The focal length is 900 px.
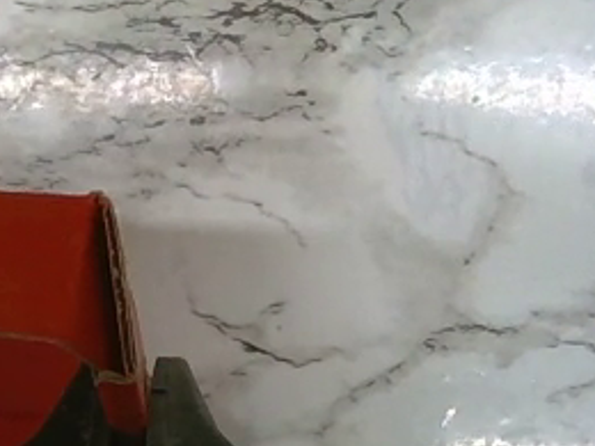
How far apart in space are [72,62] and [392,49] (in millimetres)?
67

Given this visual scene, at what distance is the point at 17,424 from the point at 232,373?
4.7cm

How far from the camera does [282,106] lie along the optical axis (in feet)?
0.619

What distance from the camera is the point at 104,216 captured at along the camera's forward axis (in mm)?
111

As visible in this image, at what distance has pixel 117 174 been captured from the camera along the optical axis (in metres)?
0.190

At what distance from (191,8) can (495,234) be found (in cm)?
7.8

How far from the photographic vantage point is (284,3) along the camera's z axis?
18.8 cm

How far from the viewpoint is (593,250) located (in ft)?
0.621

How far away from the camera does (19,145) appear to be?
0.625ft

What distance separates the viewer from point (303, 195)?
0.190 m

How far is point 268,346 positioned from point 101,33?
0.075 m

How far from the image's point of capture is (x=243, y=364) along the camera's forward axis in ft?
0.630

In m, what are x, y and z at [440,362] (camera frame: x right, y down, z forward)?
(0.029, 0.029, 0.191)

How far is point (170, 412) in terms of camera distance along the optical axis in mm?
115

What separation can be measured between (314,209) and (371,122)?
0.021m

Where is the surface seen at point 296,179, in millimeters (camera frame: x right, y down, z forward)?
(-1, -9, 190)

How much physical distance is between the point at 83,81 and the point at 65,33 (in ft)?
0.036

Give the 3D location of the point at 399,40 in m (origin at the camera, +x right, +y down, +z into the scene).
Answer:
(0.020, -0.037, 0.188)
